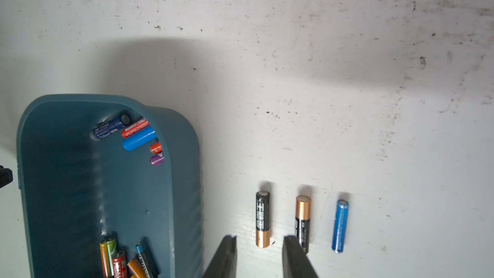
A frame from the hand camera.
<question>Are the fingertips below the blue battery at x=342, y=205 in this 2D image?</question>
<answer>Yes.</answer>
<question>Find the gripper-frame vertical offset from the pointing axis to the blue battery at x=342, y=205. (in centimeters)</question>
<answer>4.7 centimeters down.</answer>
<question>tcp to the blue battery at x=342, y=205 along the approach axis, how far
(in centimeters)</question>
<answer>7.1 centimeters.</answer>
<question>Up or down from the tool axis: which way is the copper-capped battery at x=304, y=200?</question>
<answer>Down.</answer>
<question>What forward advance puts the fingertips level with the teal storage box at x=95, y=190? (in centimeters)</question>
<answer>12.8 centimeters.</answer>
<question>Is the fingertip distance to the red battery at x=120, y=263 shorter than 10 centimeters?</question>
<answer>No.</answer>
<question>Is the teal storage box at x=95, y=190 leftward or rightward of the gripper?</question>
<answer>Left.</answer>
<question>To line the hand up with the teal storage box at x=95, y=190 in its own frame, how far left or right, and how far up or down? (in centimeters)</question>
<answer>19.3 centimeters to the left; 8.3 centimeters down.</answer>
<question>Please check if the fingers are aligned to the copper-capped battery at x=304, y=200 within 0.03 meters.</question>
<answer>No.</answer>
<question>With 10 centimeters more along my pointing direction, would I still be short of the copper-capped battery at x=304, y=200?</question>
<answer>No.</answer>
